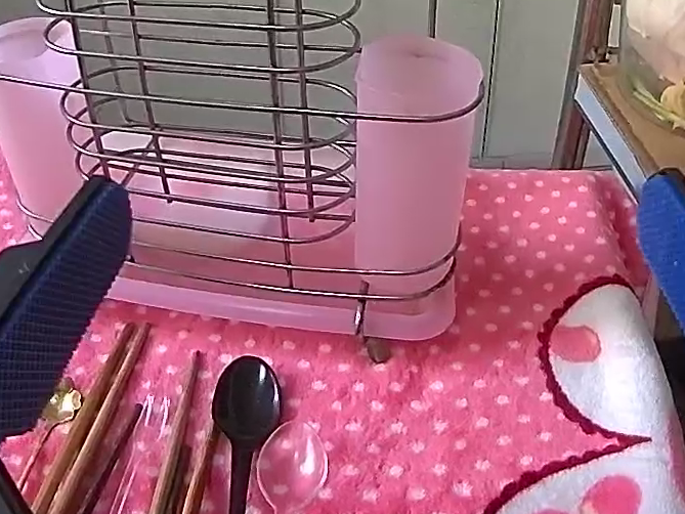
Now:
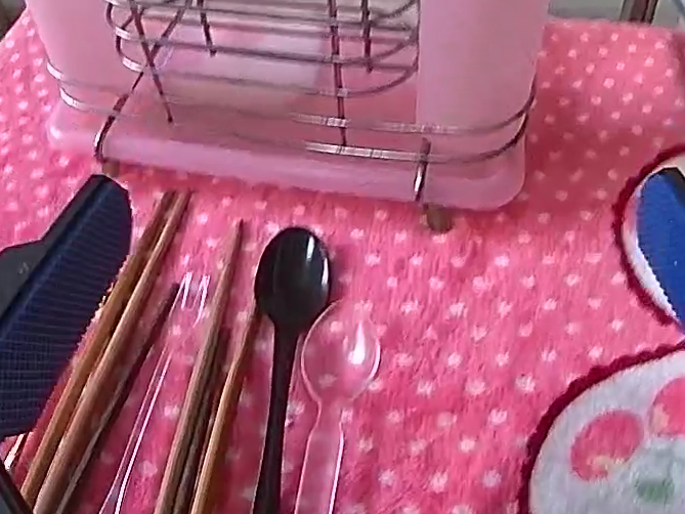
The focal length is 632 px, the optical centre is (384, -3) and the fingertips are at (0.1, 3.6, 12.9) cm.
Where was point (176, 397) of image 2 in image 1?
[142, 504]
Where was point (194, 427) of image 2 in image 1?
out of view
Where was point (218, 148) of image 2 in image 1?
[175, 287]
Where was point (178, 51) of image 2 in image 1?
[139, 198]
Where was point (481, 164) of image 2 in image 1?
[414, 302]
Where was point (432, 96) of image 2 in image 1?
[369, 243]
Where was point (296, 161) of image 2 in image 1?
[247, 299]
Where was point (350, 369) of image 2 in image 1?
[301, 479]
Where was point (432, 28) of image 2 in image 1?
[368, 184]
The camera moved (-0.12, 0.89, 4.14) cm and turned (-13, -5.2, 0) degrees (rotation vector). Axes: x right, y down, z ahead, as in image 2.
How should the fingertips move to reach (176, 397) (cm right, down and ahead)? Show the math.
In image 1: (142, 504)
Lens distortion: too large to triangulate
Depth ≈ 22.6 cm
Right of the camera ≈ -9.2 cm
Down from the camera ≈ 17.6 cm
From the fingertips = (right, down, depth) − fingertips = (-9.2, 17.6, 22.6) − (0.1, 3.6, 12.9) = (-9.3, 14.0, 9.7) cm
If I closed now, would that point be between the fingertips? no
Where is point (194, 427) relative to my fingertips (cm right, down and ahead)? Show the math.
In image 1: out of view, so can't triangulate
Depth ≈ 20.7 cm
Right of the camera ≈ -7.9 cm
Down from the camera ≈ 17.7 cm
From the fingertips = (right, down, depth) − fingertips = (-7.9, 17.7, 20.7) − (0.1, 3.6, 12.9) = (-8.0, 14.1, 7.8) cm
If I closed now, would that point be between the fingertips? no
